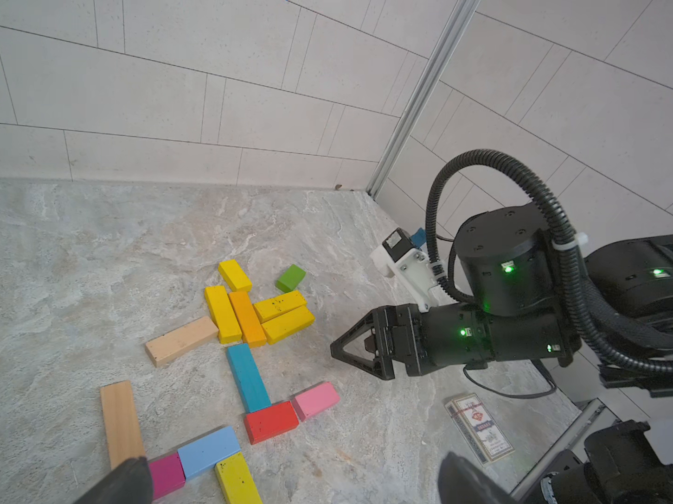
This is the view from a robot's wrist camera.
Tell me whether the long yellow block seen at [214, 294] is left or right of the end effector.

Left, as far as I can tell.

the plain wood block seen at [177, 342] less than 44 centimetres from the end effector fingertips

yes

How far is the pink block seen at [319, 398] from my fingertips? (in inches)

12.8 inches, roughly.

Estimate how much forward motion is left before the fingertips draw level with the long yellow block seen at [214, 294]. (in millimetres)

346 millimetres ahead.

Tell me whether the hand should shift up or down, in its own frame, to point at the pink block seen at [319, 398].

In the end effector's frame, pointing straight at the pink block seen at [319, 398] requires the gripper to move down.

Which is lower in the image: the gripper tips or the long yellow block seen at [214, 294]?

In the image, the gripper tips appear lower than the long yellow block seen at [214, 294].

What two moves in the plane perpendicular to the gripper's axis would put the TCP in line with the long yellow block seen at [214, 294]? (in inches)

The gripper should go 4.8 inches left and 4.8 inches down.

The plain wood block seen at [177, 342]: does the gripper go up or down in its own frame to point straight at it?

In the gripper frame, pointing straight at the plain wood block seen at [177, 342] requires the gripper to move down.

